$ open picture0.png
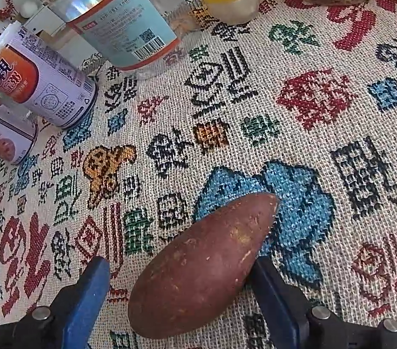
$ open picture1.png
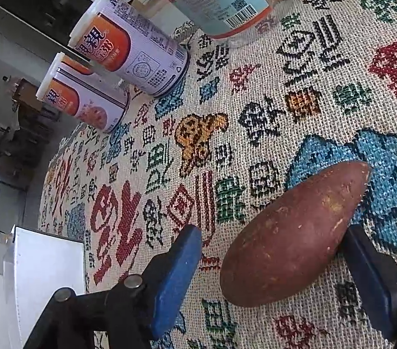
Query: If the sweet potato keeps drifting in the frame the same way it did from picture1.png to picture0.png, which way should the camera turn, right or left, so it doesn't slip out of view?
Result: left
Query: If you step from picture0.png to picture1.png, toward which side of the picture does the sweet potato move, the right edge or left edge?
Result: right edge
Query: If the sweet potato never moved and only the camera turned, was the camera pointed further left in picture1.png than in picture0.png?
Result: yes
